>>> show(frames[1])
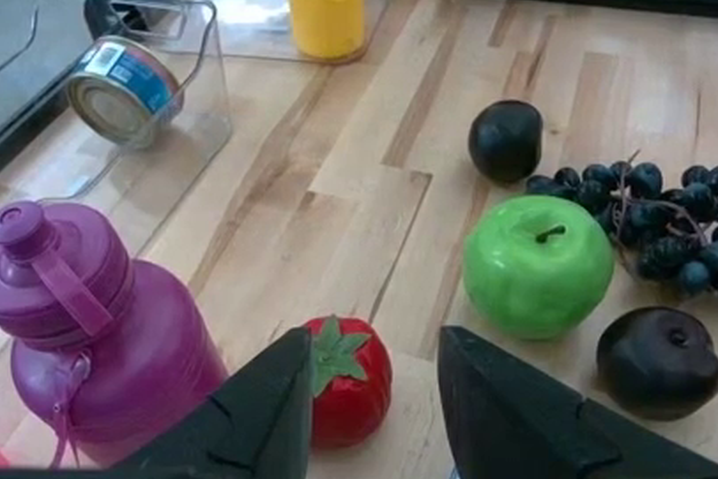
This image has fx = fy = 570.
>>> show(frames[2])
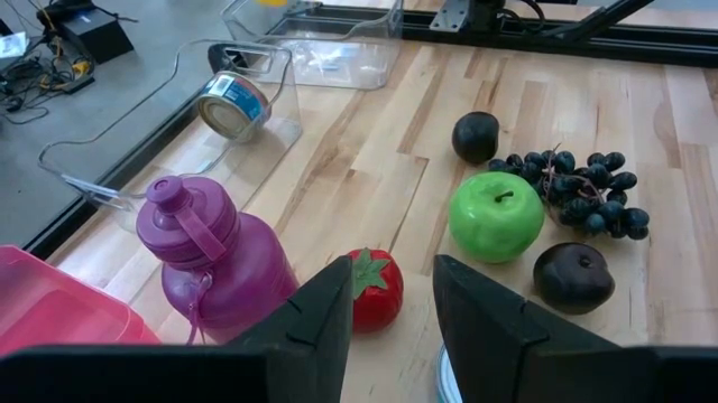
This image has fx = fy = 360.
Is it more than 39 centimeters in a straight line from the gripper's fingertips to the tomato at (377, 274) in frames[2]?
No.
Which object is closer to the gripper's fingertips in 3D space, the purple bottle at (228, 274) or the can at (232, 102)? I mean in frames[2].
The purple bottle.
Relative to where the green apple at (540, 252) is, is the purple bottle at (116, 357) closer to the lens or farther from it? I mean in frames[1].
Closer.
